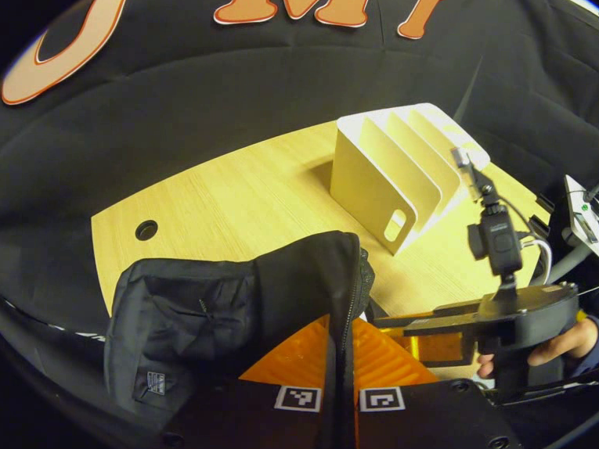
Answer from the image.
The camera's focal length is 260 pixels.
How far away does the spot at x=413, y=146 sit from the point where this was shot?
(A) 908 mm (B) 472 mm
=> B
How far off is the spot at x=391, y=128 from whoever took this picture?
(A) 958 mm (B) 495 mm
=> B
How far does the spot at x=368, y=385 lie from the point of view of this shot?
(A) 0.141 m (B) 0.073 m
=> B
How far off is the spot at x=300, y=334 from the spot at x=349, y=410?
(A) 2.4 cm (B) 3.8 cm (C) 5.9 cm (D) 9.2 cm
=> C
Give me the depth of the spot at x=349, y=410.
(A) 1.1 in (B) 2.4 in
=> B
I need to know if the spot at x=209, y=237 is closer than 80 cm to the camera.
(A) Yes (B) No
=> A
